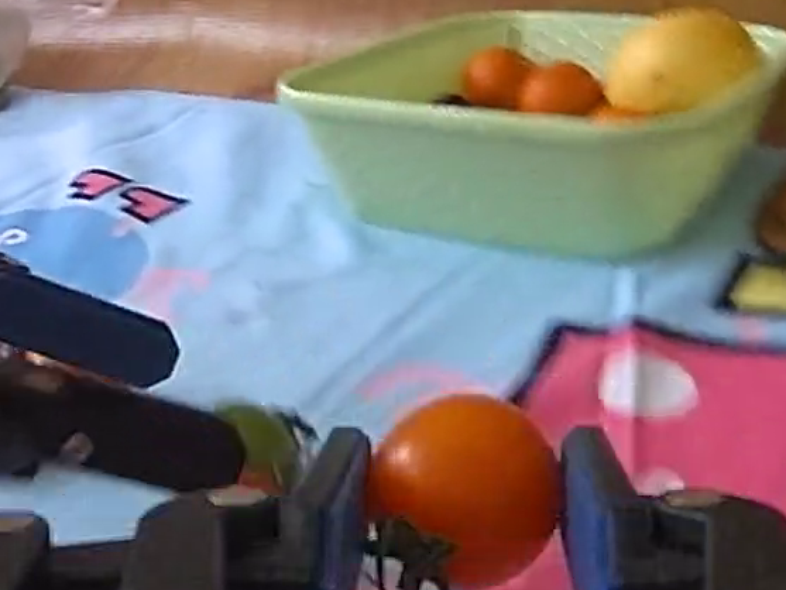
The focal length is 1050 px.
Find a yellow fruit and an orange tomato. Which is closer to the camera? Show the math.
Yellow fruit: pixel (678, 59), depth ≈ 39.8 cm
Orange tomato: pixel (466, 467), depth ≈ 13.1 cm
Compare the depths: 13.1 < 39.8
Closer: orange tomato
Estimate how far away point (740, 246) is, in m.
0.349
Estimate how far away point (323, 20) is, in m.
0.592
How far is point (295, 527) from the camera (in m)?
0.104
